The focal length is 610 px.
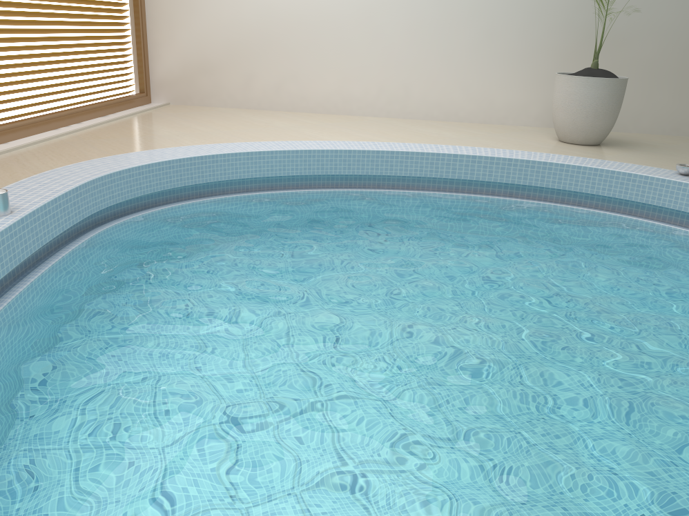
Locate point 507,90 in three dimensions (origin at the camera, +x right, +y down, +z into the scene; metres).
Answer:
(1.84, -1.90, 6.91)

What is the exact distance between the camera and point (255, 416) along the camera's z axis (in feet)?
6.75

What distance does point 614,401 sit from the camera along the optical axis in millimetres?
2242

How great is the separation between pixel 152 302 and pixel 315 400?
1.08 m

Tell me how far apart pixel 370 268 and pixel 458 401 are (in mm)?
1280

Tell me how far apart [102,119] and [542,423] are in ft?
17.8

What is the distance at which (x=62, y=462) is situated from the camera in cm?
180

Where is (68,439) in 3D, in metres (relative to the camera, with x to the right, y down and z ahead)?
(-0.86, 0.56, 1.90)

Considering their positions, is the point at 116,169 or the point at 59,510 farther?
the point at 116,169

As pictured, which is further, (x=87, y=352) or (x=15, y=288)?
(x=15, y=288)

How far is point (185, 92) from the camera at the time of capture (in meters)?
7.33

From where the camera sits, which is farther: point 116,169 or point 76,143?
point 76,143

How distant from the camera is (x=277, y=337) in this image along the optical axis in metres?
2.58

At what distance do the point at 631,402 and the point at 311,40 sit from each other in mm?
5773

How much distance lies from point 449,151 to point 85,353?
3.36 meters

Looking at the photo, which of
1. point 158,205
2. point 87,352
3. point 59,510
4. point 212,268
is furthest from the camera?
point 158,205

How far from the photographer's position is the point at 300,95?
7.19 meters

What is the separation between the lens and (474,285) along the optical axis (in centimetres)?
321

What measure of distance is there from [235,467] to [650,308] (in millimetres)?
2244

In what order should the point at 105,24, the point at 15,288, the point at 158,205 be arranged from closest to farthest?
1. the point at 15,288
2. the point at 158,205
3. the point at 105,24

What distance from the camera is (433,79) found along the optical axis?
6.96 meters

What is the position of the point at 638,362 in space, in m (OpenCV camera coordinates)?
(1.21, 0.43, 2.52)

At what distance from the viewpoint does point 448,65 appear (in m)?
6.88
